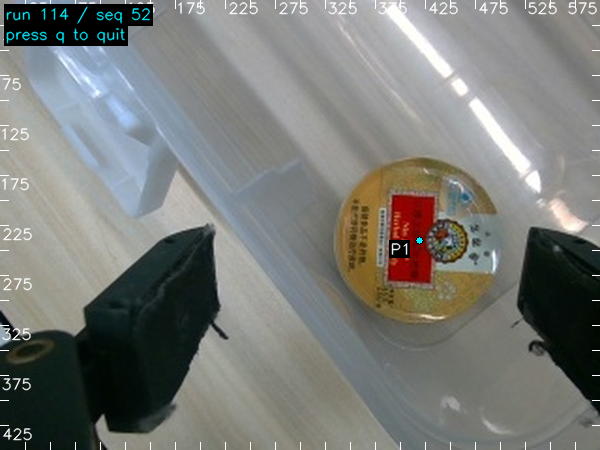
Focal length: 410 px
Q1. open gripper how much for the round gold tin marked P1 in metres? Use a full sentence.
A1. To grasp the round gold tin marked P1, the gripper must open about 0.068 m.

